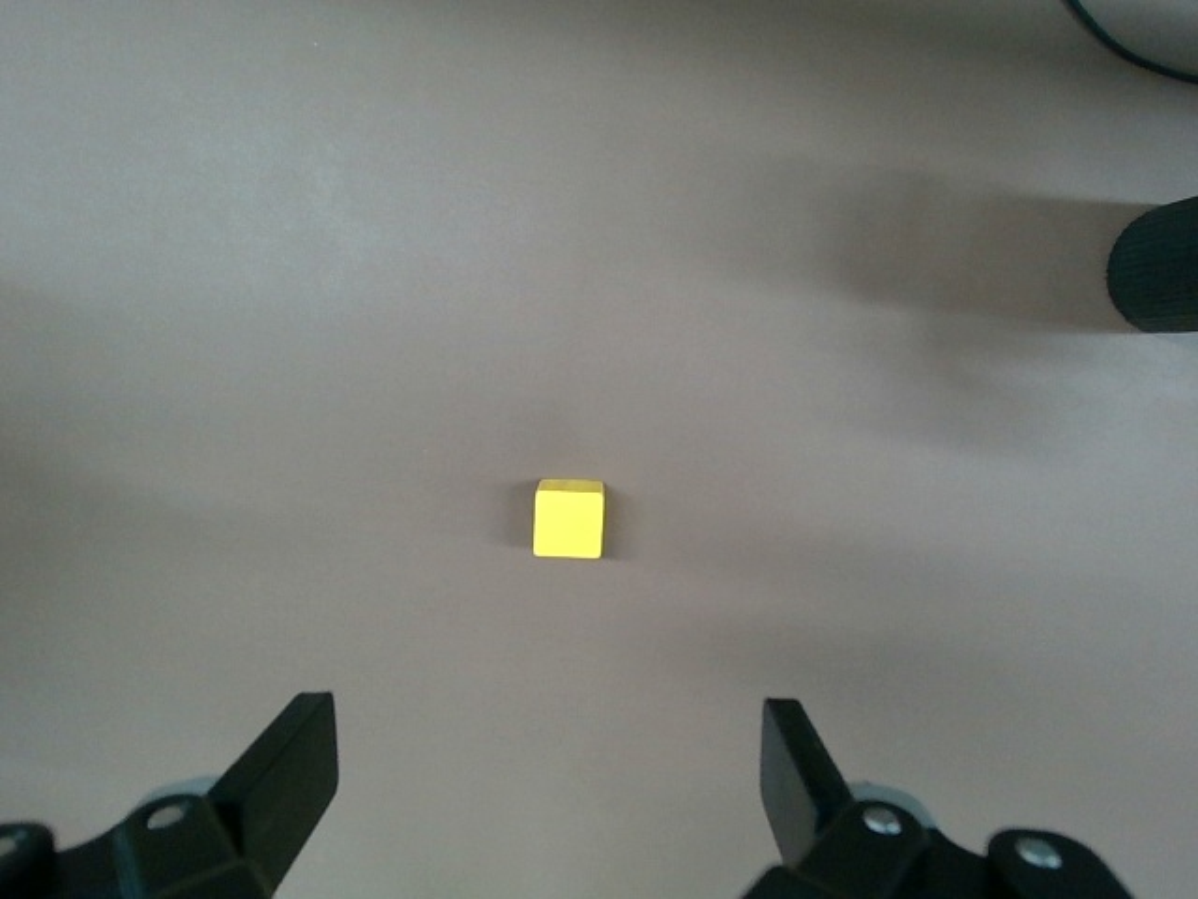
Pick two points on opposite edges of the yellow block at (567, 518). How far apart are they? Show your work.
True span ≈ 5.0 cm
Edges: (534, 518), (603, 518)
Span in the image = 603 - 534 = 69 px
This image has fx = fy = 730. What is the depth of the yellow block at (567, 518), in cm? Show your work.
Depth = focal length * true span / span in the image = 730 * 5.0 / 69 = 52.9 cm
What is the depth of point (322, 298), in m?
0.549
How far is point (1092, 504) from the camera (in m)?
0.566
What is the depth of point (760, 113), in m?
0.527
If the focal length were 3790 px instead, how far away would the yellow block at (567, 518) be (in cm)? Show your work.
Depth = focal length * true span / span in the image = 3790 * 5.0 / 69 = 274.6 cm
